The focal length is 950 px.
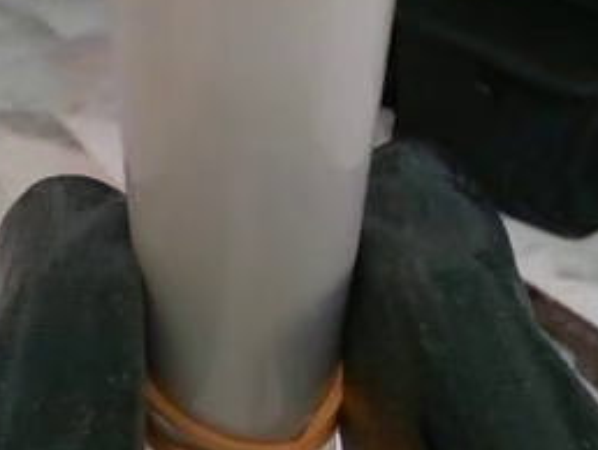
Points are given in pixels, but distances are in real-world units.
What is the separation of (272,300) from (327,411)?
0.017 m

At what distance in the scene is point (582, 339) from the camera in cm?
111.8

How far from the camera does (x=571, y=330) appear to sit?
3.699 feet

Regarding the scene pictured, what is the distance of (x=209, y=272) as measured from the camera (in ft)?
0.254

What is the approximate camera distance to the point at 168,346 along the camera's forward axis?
0.084 metres

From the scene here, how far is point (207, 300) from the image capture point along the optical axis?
0.261 feet

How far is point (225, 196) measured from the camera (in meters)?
0.073

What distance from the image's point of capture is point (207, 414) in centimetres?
8.7

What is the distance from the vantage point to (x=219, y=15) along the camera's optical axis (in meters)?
0.064

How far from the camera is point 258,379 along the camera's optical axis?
0.086m

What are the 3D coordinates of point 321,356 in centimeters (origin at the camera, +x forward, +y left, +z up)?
(8.8, -0.2, -1.2)

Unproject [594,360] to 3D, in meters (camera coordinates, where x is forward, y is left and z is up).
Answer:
(1.106, -0.322, -0.148)

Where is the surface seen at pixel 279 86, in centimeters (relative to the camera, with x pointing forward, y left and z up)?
(6.8, 0.1, 1.0)
